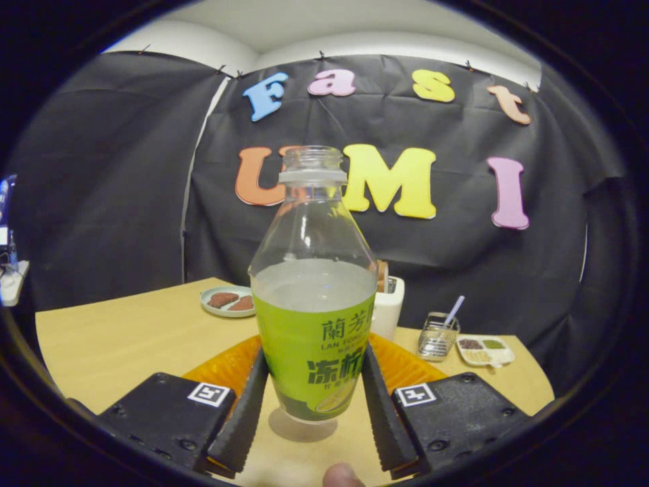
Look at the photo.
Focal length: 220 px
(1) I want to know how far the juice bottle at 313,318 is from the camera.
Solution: approx. 84 mm
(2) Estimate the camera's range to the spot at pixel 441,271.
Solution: approx. 604 mm
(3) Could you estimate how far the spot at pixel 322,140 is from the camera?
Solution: approx. 749 mm
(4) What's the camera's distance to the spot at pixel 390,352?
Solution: approx. 106 mm
